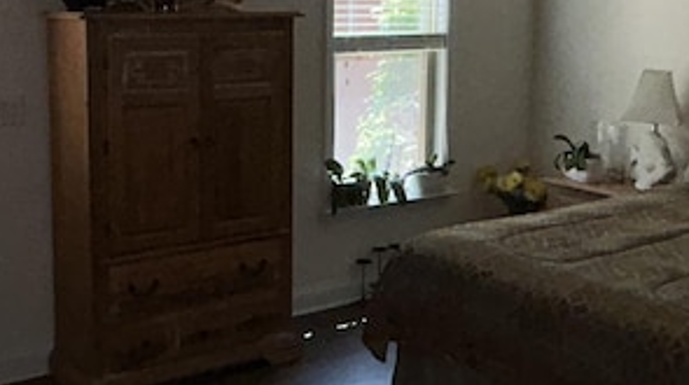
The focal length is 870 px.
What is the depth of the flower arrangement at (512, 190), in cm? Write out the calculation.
Edges: (479, 184), (547, 184)
Physical size ≈ 35.8 cm
Apparent size = 547 − 479 = 68 px
Distance = focal length × physical size / apparent size = 870 × 35.8 / 68 = 458.0 cm
